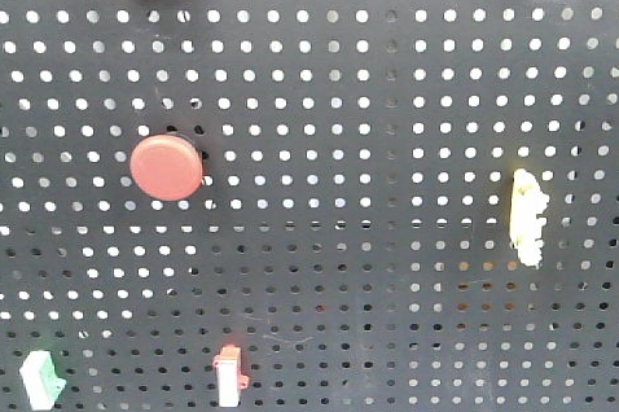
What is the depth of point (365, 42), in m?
0.350
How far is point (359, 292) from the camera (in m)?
0.422
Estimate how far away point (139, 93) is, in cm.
36.0
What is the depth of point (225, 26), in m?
0.344
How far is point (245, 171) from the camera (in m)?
0.379
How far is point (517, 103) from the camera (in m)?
0.365
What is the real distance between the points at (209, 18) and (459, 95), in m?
0.143
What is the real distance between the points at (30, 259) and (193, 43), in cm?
18.0
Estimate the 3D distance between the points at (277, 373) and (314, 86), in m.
0.207
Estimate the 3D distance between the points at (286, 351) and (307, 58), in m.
0.202
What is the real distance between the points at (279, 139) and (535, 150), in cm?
15.2
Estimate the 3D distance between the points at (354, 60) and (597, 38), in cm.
13.5
